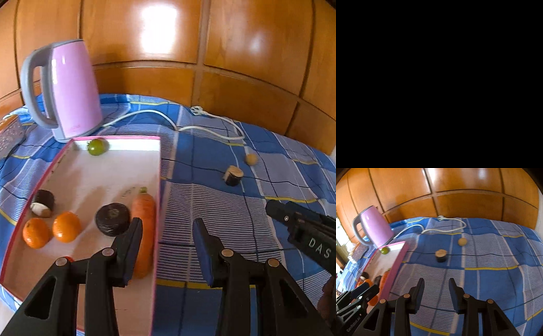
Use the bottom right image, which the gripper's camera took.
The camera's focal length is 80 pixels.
Query: What's the distance to the point at (x=471, y=209) from the camera position? Say it as you would aloud.
Result: thirty-eight centimetres
Query: For this photo, is the point at (x=416, y=282) or the small yellow fruit located at (x=462, y=241) closer to the camera?
Result: the point at (x=416, y=282)
Query: Who is nearer to the camera, the point at (x=377, y=216) or the point at (x=454, y=208)?
Result: the point at (x=377, y=216)
